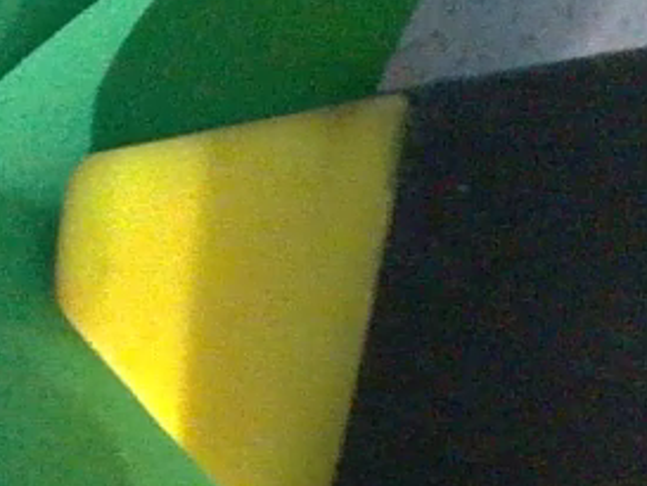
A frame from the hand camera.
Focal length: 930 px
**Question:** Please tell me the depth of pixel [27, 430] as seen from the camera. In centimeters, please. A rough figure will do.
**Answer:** 9 cm.

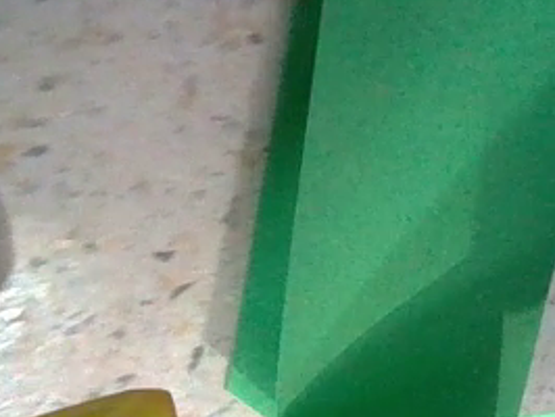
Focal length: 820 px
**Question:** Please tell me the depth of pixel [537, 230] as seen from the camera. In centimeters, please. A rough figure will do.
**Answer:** 18 cm.

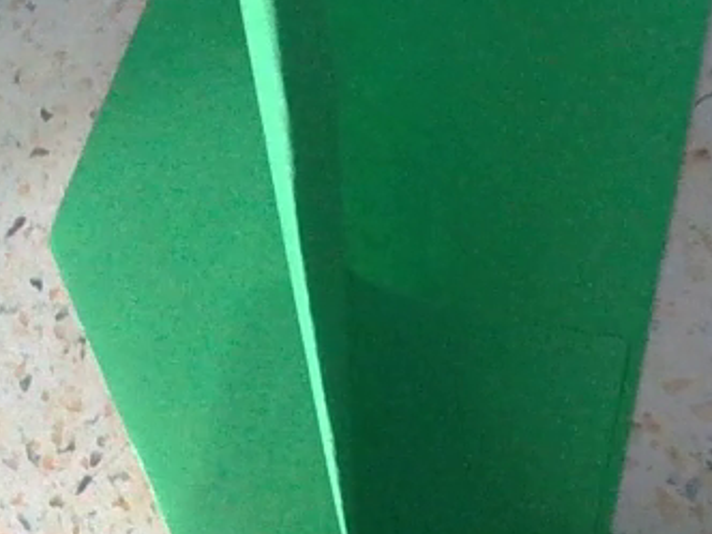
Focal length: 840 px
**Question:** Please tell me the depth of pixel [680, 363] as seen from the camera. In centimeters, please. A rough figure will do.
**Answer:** 10 cm.

